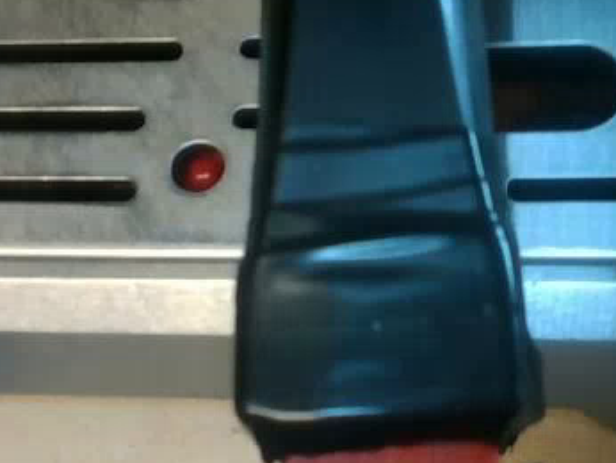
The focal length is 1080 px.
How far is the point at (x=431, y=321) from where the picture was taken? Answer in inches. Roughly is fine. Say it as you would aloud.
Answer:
Four inches.
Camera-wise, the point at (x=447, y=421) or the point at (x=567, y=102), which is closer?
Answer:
The point at (x=447, y=421).
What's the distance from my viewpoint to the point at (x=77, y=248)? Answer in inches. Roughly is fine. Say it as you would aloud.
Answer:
Nine inches.
